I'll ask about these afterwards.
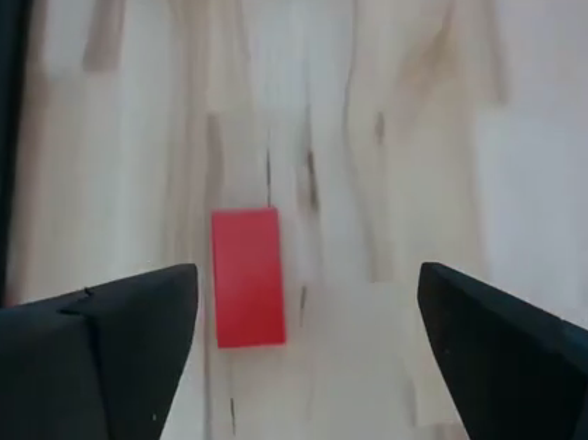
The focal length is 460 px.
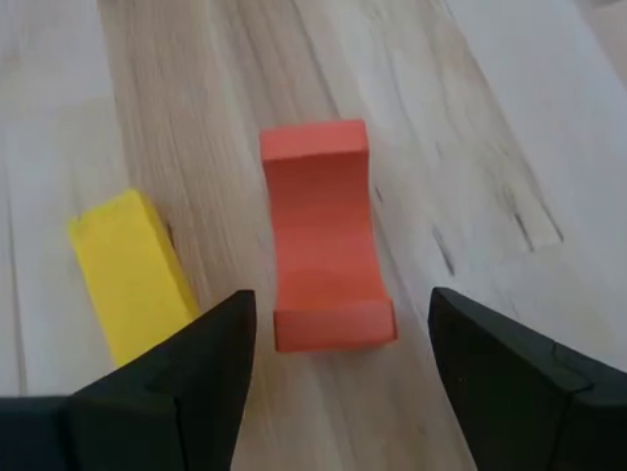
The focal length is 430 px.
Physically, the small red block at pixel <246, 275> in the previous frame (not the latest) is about 58 mm in length.
